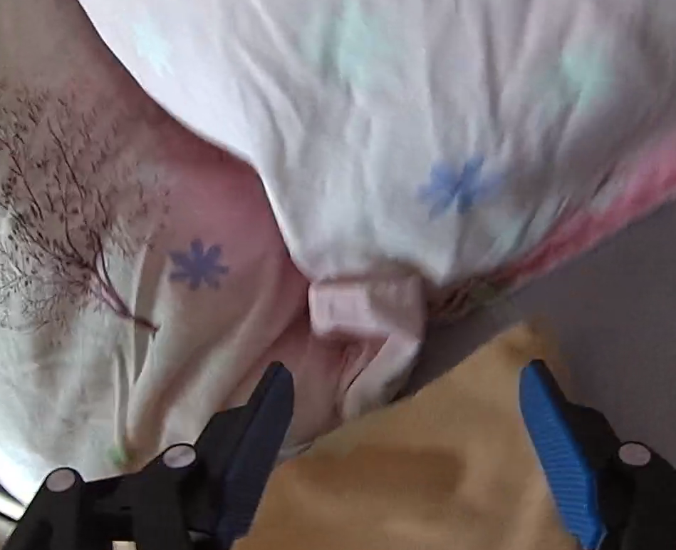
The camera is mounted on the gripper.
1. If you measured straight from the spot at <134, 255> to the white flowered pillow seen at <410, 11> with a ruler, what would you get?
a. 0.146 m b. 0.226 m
a. 0.146 m
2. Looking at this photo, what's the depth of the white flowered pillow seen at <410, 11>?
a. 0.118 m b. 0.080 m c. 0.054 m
b. 0.080 m
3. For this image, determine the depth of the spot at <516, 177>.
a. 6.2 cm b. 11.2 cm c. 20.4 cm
b. 11.2 cm
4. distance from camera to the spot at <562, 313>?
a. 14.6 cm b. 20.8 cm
a. 14.6 cm
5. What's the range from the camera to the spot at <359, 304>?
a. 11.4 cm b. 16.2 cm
b. 16.2 cm
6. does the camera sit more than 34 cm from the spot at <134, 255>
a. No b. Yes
a. No
